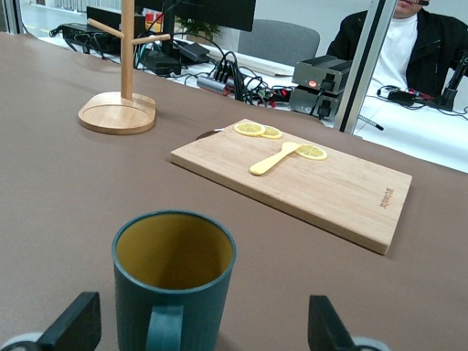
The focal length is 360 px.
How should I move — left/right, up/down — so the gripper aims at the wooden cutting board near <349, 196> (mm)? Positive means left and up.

[-182, +9]

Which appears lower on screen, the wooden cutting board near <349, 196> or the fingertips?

the fingertips

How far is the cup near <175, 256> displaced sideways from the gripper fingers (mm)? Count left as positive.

+33

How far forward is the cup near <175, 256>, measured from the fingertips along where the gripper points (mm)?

123

